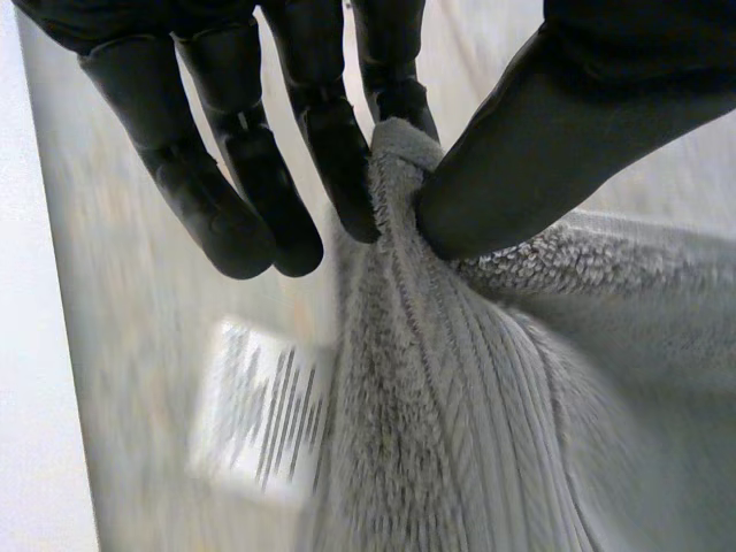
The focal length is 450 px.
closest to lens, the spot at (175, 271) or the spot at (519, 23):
The spot at (175, 271)
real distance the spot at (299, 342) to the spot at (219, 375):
99 millimetres
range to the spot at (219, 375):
517 millimetres
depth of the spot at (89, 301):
531 millimetres
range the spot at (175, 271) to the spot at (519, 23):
567 millimetres
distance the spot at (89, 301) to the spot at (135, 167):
174 millimetres
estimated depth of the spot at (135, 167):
559 millimetres
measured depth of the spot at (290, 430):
508 millimetres
